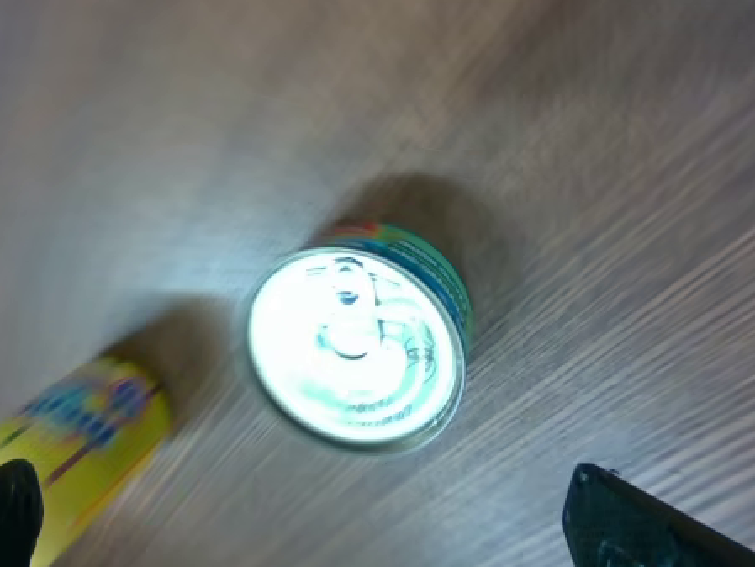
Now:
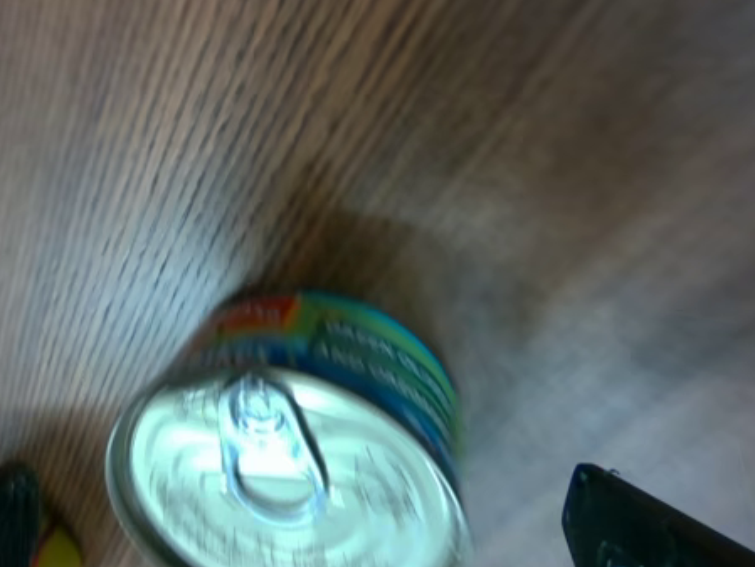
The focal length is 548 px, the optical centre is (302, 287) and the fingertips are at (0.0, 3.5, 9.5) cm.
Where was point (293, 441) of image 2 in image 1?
[368, 303]
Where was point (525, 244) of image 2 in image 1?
[529, 210]
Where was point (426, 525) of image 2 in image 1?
[440, 377]
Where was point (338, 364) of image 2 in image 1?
[403, 258]
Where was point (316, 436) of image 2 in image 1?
[382, 302]
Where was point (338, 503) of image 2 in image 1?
[388, 351]
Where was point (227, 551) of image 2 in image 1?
[304, 384]
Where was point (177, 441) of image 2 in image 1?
[292, 298]
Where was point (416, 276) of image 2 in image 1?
[456, 223]
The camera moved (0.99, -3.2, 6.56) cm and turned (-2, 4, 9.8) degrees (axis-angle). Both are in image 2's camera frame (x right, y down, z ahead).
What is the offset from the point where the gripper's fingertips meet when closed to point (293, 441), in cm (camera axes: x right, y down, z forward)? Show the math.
Same point in image 1: (368, 303)
Lens distortion: small
With the camera's turn undone = (368, 303) rotated by (2, -4, -9.8) degrees = (330, 276)
Parallax in y = 276 - 441 = -165 px
Pixels from centre = 276 - 287 = -11 px
Depth = (focal length × move down - pixels from centre × move ahead) / parallax = (548 × (-3.2) - (-11) × 6.56) / (-165) = (-1753.6 - (-72.16)) / (-165) = -1681.44 / (-165) = 10.2 cm
Right of the camera = (x - centre x) × depth / focal length = (293 - 302) × 10.2 / 548 = -0.2 cm
Down from the camera = (y - centre y) × depth / focal length = (441 - 287) × 10.2 / 548 = 2.9 cm
Offset = (right, down, depth) - fingertips = (-0.2, 2.9, 10.2) - (0.0, 3.5, 9.5) = (-0.2, -0.6, 0.7) cm
Between the fingers? maybe
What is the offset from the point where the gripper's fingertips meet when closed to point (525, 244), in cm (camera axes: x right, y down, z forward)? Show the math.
Same point in image 1: (529, 210)
Lens distortion: small
With the camera's turn undone = (529, 210) rotated by (2, -4, -9.8) degrees = (469, 159)
Parallax in y = 159 - 244 = -85 px
Pixels from centre = 159 - 287 = -128 px
Depth = (focal length × move down - pixels from centre × move ahead) / parallax = (548 × (-3.2) - (-128) × 6.56) / (-85) = (-1753.6 - (-839.68)) / (-85) = -913.92 / (-85) = 10.8 cm
Right of the camera = (x - centre x) × depth / focal length = (525 - 302) × 10.8 / 548 = 4.4 cm
Down from the camera = (y - centre y) × depth / focal length = (244 - 287) × 10.8 / 548 = -0.8 cm
Offset = (right, down, depth) - fingertips = (4.4, -0.8, 10.8) - (0.0, 3.5, 9.5) = (4.4, -4.3, 1.3) cm
Between the fingers? no
